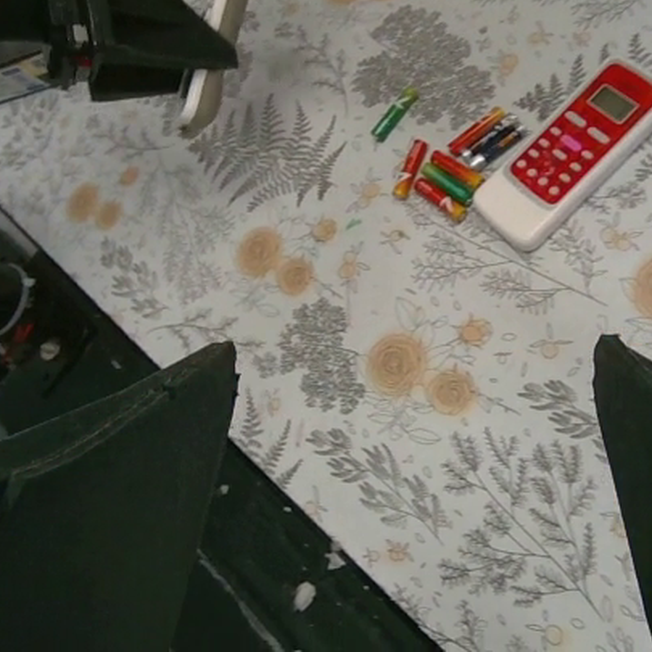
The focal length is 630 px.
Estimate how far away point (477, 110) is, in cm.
43.8
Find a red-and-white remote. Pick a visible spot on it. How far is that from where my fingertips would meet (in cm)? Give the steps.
Where the fingertips would meet: at (414, 354), depth ≈ 14.9 cm
Red-and-white remote: at (598, 129), depth ≈ 38.0 cm
Forward = object depth − fingertip depth = 38.0 − 14.9 = 23.1 cm
Right of the fingertips ≈ 10.8 cm
Down from the fingertips ≈ -10.5 cm
Straight-line distance = √(forward² + right² + down²) = √(23.1² + 10.8² + (-10.5)²) = 27.6 cm
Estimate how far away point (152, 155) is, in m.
0.55
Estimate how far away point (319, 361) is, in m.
0.42
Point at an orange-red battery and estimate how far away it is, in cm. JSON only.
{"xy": [425, 189], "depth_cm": 42.3}
